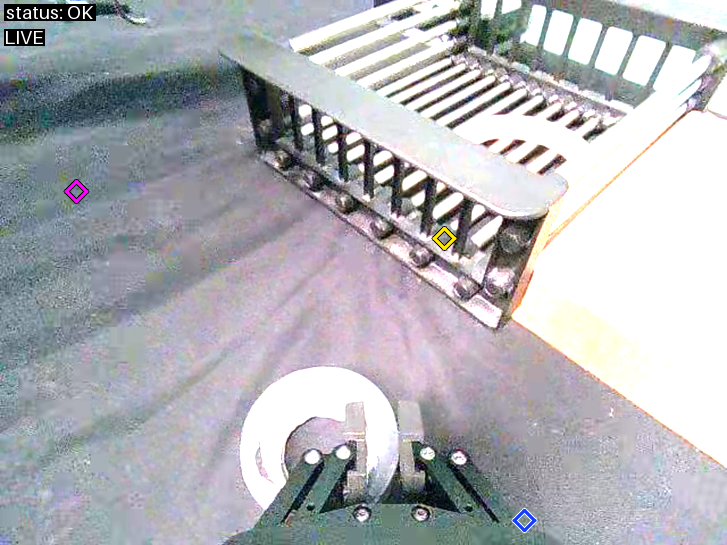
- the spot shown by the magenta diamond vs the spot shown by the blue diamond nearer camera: The spot shown by the blue diamond.
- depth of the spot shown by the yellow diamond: 25.2 cm.
